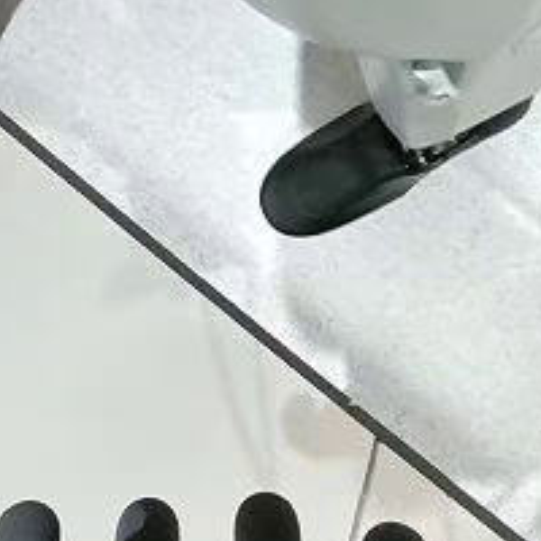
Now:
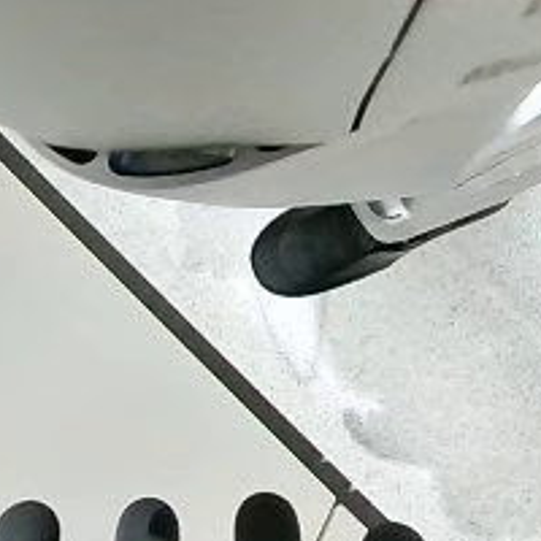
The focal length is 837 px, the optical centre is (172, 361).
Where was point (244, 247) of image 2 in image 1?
[252, 188]
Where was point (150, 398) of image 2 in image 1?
[177, 348]
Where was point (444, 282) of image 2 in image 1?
[464, 205]
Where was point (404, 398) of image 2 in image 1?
[430, 330]
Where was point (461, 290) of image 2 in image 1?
[482, 212]
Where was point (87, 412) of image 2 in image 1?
[117, 364]
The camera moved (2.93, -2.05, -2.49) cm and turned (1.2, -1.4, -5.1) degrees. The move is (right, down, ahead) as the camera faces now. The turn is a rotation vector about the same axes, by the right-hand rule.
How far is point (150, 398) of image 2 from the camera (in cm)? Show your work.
Match in image 1: (177, 348)
Lens distortion: small
Without the rotation = (177, 348) rotated by (-1.2, 1.4, 5.1) degrees = (198, 367)
Shift in x = 198 - 150 = 48 px
Pixels from centre = 198 - 172 = 26 px
Depth = (focal length · move right - pixels from centre · move ahead) / shift = (837 · 2.93 - 26 · (-2.49)) / 48 = (2452.41 - (-64.74)) / 48 = 2517.15 / 48 = 52.4 cm
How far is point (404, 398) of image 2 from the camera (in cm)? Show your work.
Match in image 1: (430, 330)
Lens distortion: small
Without the rotation = (430, 330) rotated by (-1.2, 1.4, 5.1) degrees = (453, 371)
Shift in x = 453 - 404 = 49 px
Pixels from centre = 453 - 172 = 281 px
Depth = (focal length · move right - pixels from centre · move ahead) / shift = (837 · 2.93 - 281 · (-2.49)) / 49 = (2452.41 - (-699.69)) / 49 = 3152.1 / 49 = 64.3 cm
